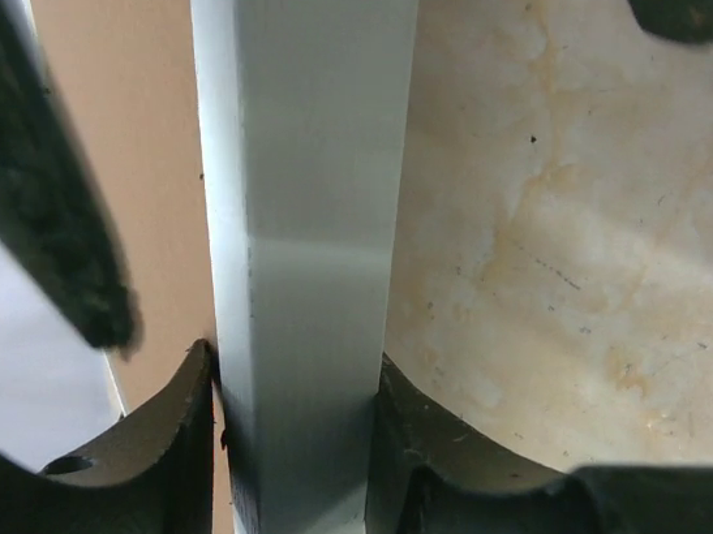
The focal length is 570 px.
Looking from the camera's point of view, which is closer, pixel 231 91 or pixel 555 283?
pixel 231 91

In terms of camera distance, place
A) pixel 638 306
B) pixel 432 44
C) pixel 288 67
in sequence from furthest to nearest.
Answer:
pixel 432 44
pixel 638 306
pixel 288 67

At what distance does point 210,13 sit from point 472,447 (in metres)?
0.073

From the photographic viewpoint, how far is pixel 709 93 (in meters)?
0.134

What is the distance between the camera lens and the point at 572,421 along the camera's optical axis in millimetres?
189

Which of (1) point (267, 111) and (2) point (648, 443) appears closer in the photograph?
(1) point (267, 111)

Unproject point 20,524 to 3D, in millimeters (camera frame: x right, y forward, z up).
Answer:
(-24, 38, -19)

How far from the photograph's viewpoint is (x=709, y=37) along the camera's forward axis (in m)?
0.131

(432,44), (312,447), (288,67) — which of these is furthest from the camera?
(432,44)

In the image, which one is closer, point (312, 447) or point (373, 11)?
point (373, 11)

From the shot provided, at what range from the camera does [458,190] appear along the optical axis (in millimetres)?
193

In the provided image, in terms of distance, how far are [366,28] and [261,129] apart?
20mm

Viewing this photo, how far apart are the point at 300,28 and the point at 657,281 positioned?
0.122m

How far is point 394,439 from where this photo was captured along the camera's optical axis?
0.094 m

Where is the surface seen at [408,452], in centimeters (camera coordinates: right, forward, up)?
(0.8, 8.4, -2.8)

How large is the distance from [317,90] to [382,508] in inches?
2.91

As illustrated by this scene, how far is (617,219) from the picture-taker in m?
0.158

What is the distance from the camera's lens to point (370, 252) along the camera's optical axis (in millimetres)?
96

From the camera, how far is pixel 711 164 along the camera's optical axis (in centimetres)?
13.8

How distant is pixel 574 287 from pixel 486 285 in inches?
1.22

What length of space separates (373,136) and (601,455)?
14.6 cm

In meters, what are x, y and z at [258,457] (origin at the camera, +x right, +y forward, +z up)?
(-0.019, 0.105, -0.036)

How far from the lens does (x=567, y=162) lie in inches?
6.40
